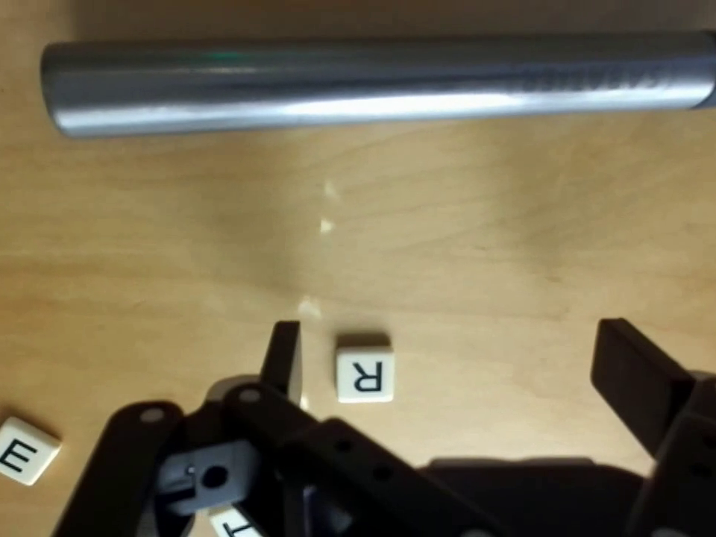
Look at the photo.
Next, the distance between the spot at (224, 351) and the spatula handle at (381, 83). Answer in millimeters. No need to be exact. ~94 millimeters
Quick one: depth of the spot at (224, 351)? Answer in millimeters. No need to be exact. ~171 millimeters
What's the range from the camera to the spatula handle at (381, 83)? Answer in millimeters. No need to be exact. ~129 millimeters
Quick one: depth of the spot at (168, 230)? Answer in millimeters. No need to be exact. ~156 millimeters
